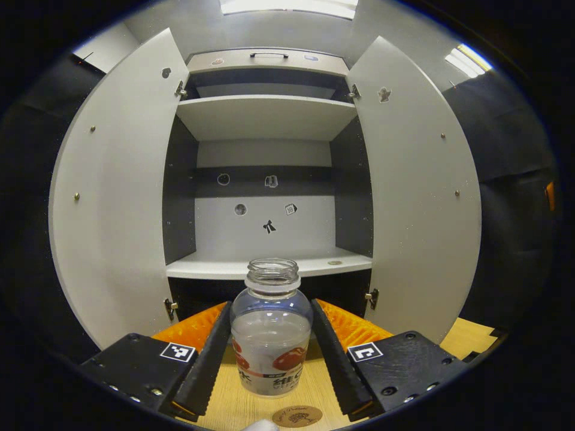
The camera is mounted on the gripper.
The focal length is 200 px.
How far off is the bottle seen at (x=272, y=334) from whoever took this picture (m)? 0.091 m
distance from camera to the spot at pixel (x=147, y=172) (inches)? 10.2 in
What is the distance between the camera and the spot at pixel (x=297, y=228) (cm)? 62.7 cm
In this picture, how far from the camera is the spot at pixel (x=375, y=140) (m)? 0.364 m
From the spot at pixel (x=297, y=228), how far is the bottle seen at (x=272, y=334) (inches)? 21.2 in
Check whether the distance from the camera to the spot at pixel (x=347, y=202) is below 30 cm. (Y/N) N
